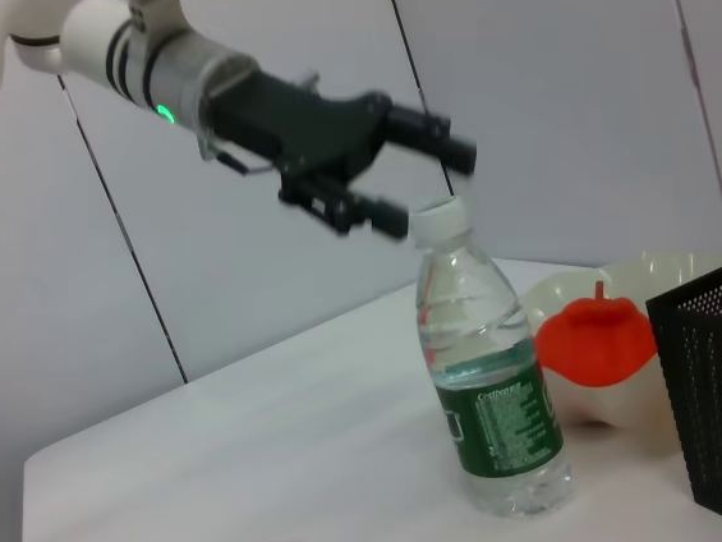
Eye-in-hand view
- Is the bottle less than 10 centimetres wide? Yes or no?
- Yes.
- Measured from the camera's view, what's the offset of the pen holder at [686, 315] from the bottle at [473, 325] in left/right, up/down and forward/back? Report lengths in cm. No need to be exact.
- 8 centimetres right, then 1 centimetre up, then 6 centimetres back.
